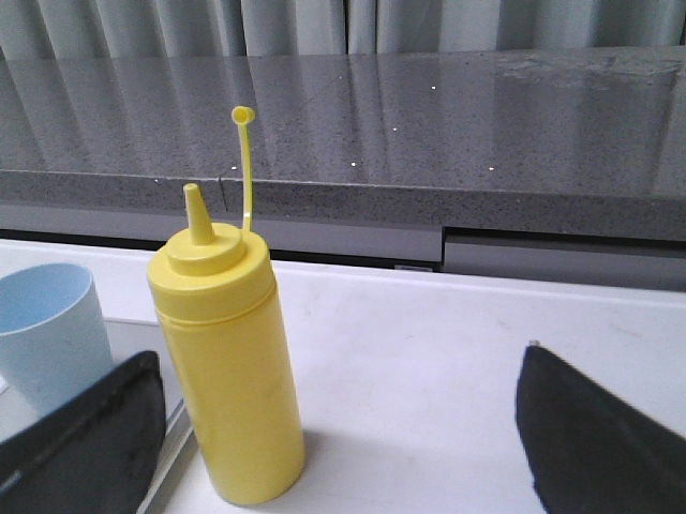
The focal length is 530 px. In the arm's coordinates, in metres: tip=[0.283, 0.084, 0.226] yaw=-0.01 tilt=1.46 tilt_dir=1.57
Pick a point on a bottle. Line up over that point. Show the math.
Bottle: at (230, 365)
Spot straight below the gripper: below the image
Offset right in the image: about -0.069 m
Offset up in the image: about 0.120 m
Image right, in the arm's axes = (cos(yaw), sin(yaw)) = (cos(-0.01), sin(-0.01)) = (1.000, -0.010)
Image up, in the arm's axes = (-sin(yaw), cos(yaw)) = (0.010, 1.000)
Move = offset right * image right + offset up * image up = -0.069 * (1.000, -0.010) + 0.120 * (0.010, 1.000) = (-0.068, 0.121) m
New position = tip + move = (0.283, 0.084) + (-0.068, 0.121) = (0.215, 0.205) m
Length of the move = sqrt((-0.068)^2 + 0.121^2) = 0.139 m
Lined up before moving (within 0.02 m)? 0.139 >= 0.02, so no
